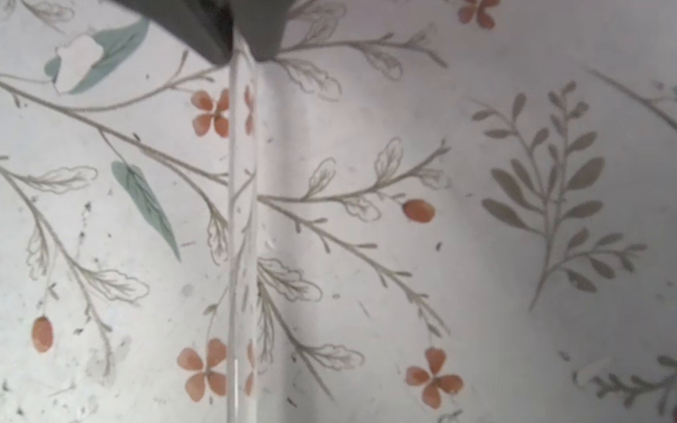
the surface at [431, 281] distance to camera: 115 millimetres.
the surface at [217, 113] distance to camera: 118 millimetres.
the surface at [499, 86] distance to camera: 132 millimetres.
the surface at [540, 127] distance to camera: 131 millimetres.
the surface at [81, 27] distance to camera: 118 millimetres.
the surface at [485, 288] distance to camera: 117 millimetres.
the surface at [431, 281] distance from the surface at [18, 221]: 106 millimetres.
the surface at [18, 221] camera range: 102 millimetres.
